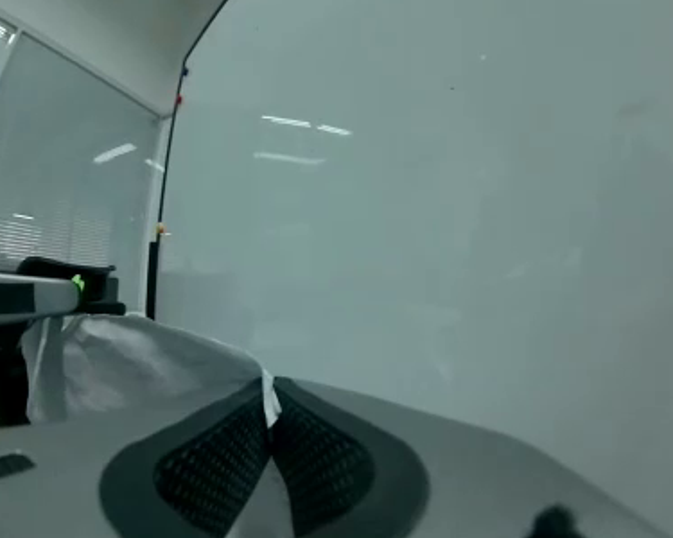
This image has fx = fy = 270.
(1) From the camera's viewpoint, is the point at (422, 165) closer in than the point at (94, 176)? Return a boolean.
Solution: True
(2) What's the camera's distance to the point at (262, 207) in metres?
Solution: 0.271 meters.
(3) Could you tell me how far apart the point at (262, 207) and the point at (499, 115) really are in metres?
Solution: 0.220 meters.
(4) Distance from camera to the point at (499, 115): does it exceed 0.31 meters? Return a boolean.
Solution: False
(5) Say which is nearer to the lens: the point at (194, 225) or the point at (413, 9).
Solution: The point at (413, 9).
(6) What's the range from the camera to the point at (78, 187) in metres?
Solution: 1.159 meters.
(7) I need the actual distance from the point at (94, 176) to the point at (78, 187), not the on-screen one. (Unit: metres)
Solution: 0.143 meters.
